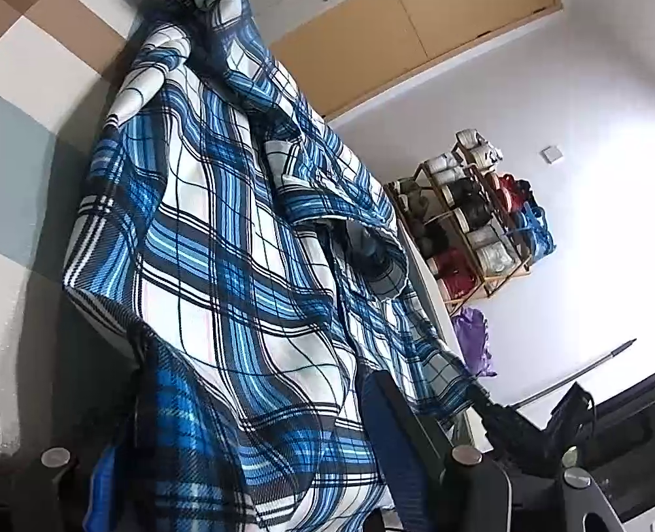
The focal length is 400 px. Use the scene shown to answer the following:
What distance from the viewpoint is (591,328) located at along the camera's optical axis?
4.273 feet

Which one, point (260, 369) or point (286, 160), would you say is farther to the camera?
point (286, 160)

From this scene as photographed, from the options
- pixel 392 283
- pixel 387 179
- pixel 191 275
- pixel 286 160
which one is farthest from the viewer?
pixel 387 179

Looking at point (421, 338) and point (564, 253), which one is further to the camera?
point (564, 253)

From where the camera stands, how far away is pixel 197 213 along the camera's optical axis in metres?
0.181

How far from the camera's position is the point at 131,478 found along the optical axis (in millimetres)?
81

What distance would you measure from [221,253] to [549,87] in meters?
2.356

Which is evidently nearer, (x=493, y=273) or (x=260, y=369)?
(x=260, y=369)

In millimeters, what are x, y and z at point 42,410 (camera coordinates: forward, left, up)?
(83, 75, -39)

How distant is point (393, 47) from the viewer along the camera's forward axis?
207.3cm

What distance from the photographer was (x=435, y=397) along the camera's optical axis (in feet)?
1.428

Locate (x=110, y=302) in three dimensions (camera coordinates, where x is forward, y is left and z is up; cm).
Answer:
(9.7, 5.8, -1.0)

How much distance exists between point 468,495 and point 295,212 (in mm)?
243

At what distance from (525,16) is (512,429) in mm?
2565

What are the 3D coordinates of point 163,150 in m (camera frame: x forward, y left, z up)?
(0.166, 0.072, 0.053)

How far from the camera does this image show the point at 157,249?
0.477 feet

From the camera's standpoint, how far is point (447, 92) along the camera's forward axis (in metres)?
2.188

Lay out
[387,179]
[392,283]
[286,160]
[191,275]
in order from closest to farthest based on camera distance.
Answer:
[191,275], [286,160], [392,283], [387,179]

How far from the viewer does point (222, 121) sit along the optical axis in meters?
0.261

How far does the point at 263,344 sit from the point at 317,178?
0.625 feet

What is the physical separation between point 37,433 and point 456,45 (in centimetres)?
260.7

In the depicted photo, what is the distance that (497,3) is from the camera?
185.6 cm

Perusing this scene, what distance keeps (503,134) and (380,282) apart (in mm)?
1855
